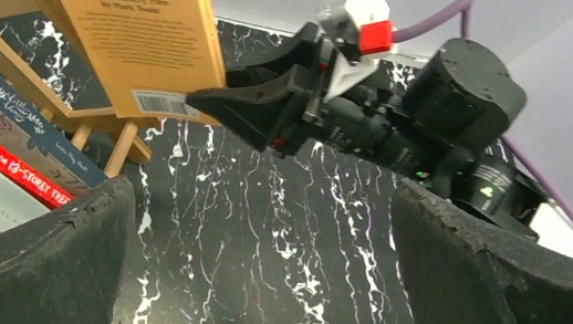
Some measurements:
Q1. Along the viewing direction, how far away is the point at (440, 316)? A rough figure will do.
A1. Approximately 112mm.

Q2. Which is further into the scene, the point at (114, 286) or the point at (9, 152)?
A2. The point at (9, 152).

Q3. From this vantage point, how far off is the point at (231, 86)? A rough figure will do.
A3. Approximately 404mm.

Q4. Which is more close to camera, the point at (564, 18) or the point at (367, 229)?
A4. The point at (367, 229).

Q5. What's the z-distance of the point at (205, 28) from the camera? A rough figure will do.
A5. Approximately 330mm.

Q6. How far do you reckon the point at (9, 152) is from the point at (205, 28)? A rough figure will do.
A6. Approximately 179mm.

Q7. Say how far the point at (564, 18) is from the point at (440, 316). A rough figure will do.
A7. Approximately 1007mm.

